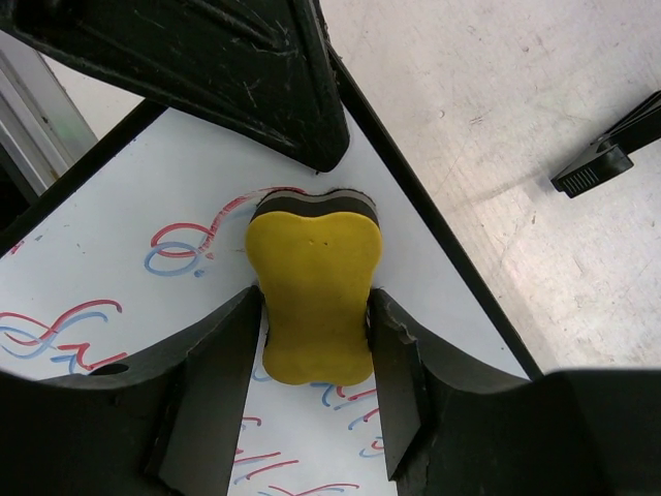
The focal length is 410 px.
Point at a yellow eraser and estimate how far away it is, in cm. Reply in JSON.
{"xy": [313, 247], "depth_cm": 12.5}
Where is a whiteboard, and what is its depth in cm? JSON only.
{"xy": [138, 255], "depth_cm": 14.2}
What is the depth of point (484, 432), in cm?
5.0
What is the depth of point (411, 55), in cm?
23.1
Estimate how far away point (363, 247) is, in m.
0.126
